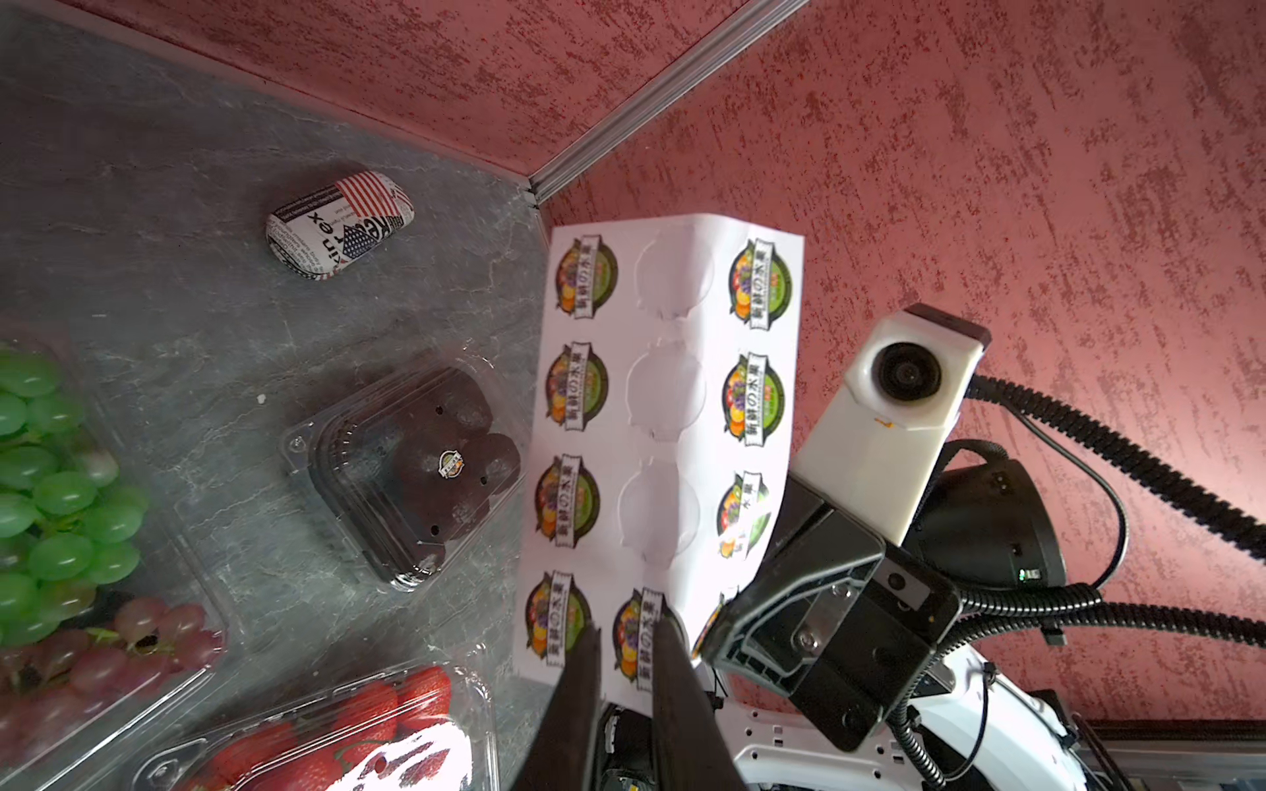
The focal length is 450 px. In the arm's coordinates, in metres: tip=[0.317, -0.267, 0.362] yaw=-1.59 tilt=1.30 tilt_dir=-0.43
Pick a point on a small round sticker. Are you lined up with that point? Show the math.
Small round sticker: at (450, 459)
Going straight down, the gripper lands at: (541, 653)
Error right in the picture ≈ 0.103 m (as if seen from straight overhead; perspective puts the point's pixel left of the landing spot)
Error up in the picture ≈ 0.161 m
Picture right, in the arm's axes = (cos(yaw), sin(yaw)) = (cos(-1.59), sin(-1.59)) = (-0.019, -1.000)
Picture up, in the arm's axes = (-sin(yaw), cos(yaw)) = (1.000, -0.019)
Move = error right * picture right + error up * picture up = 0.103 * (-0.019, -1.000) + 0.161 * (1.000, -0.019) = (0.159, -0.106) m
Target = tip + move = (0.317, -0.267) + (0.159, -0.106) = (0.476, -0.373) m
Length of the move = sqrt(0.159^2 + (-0.106)^2) = 0.191 m
Lined up (within 0.02 m)? 0.191 >= 0.02, so no
